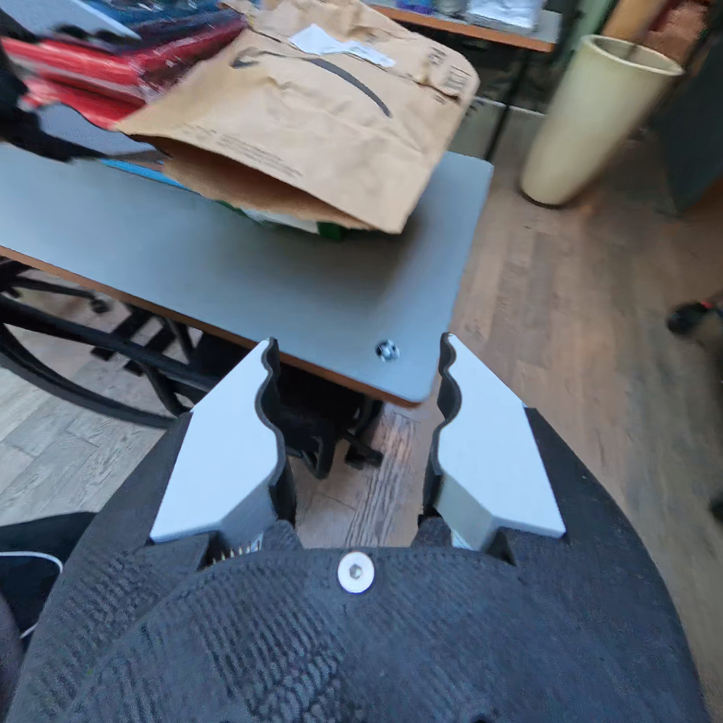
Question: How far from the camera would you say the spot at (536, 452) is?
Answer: The depth is 7.6 centimetres.

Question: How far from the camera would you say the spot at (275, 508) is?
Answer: The depth is 7.3 centimetres.

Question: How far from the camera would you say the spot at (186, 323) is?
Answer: The depth is 47.9 centimetres.

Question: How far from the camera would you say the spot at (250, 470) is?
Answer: The depth is 7.2 centimetres.

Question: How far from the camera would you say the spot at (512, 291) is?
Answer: The depth is 182.8 centimetres.

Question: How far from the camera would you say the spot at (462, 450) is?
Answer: The depth is 7.7 centimetres.

